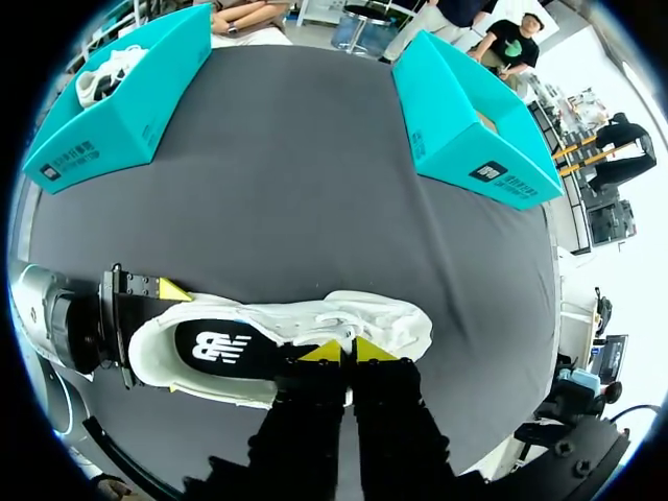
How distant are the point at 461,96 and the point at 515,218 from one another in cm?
35.0

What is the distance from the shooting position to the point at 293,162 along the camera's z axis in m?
0.254

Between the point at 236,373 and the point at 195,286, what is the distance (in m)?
0.104

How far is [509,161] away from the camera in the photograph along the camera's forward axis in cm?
24.7

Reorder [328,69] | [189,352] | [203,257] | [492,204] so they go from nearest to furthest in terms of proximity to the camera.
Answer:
1. [189,352]
2. [203,257]
3. [328,69]
4. [492,204]

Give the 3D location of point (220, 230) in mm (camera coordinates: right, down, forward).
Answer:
(-146, -30, 215)

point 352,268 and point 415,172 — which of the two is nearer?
point 352,268

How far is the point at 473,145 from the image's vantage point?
0.231 metres

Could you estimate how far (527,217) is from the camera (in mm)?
442

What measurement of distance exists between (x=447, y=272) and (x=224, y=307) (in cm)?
29.1

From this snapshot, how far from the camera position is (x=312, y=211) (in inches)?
9.98

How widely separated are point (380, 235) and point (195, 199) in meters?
0.237

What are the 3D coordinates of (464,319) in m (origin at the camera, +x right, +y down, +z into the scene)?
(0.184, 0.101, 0.308)

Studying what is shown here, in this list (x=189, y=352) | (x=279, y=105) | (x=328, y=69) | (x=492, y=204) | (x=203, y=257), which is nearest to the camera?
(x=189, y=352)

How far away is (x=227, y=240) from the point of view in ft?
0.708

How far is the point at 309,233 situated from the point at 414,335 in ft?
0.529

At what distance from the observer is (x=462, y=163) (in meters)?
0.276

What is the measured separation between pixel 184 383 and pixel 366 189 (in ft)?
0.978

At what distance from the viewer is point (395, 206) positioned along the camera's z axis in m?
0.293

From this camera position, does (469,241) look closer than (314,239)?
No

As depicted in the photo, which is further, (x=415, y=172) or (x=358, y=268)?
(x=415, y=172)

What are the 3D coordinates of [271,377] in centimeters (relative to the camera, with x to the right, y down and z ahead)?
(-7.7, 11.8, 18.2)

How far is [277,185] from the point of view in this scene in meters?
0.243
